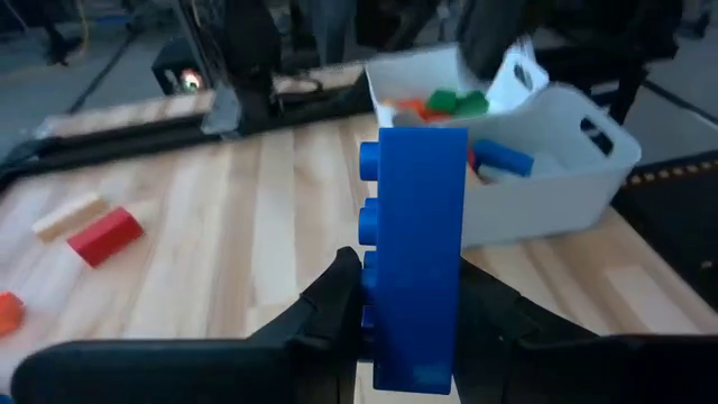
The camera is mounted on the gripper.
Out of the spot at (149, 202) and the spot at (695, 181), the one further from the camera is the spot at (695, 181).
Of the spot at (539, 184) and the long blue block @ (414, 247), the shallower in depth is the long blue block @ (414, 247).
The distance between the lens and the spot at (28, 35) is 354.0 cm.
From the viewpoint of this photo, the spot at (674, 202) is 135.2 cm away.
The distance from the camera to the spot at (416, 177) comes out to 8.1 cm.
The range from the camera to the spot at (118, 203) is 45.6 cm.
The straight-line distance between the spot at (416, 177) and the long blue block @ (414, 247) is 1.6 cm.
